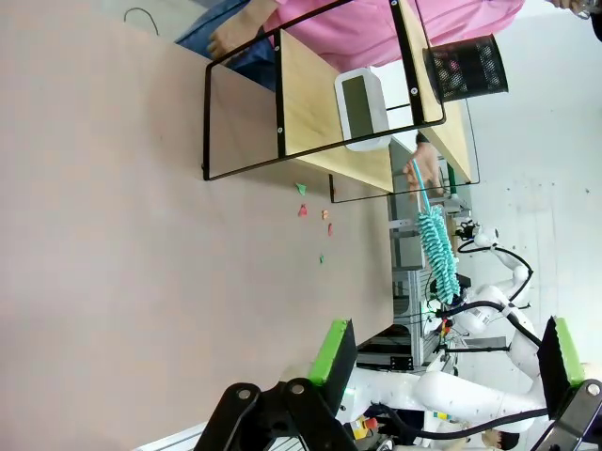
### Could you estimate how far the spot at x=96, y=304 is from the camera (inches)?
15

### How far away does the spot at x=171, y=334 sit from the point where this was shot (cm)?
49

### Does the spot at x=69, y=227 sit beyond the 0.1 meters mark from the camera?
yes

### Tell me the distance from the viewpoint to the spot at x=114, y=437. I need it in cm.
35

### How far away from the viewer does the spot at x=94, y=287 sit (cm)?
38

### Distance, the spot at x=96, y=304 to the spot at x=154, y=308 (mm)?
104

